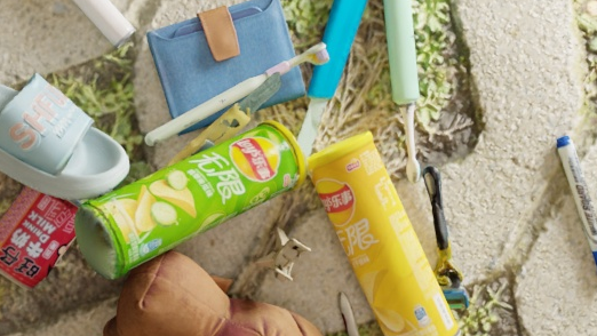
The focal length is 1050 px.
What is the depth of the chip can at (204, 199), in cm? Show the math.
Opposite edges: (78, 251), (297, 142)
Physical size parallel to the image plane ≈ 21.8 cm
Apparent size = sqrt((297 - 78)^2 + (251 - 142)^2) = 245 px
Depth = focal length * physical size / apparent size = 1050 * 21.8 / 245 = 93.4 cm
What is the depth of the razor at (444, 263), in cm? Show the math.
Opposite edges: (424, 166), (458, 310)
Physical size parallel to the image plane ≈ 14.4 cm
Apparent size = sqrt((458 - 424)^2 + (310 - 166)^2) = 148 px
Depth = focal length * physical size / apparent size = 1050 * 14.4 / 148 = 102.2 cm
